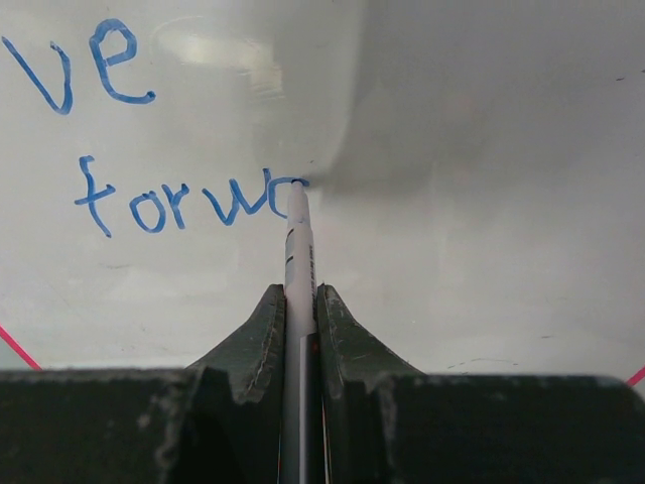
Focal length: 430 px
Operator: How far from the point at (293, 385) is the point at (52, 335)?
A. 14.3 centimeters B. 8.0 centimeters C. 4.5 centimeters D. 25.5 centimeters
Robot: D
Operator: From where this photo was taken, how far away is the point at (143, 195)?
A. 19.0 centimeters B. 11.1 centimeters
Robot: A
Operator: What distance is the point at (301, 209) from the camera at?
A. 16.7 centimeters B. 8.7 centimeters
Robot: A
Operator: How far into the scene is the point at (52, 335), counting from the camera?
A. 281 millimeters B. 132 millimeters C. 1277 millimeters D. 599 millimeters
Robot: A
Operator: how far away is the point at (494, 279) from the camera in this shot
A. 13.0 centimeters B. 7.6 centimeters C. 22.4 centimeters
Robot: C
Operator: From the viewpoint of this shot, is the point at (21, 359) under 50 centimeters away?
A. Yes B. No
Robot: A
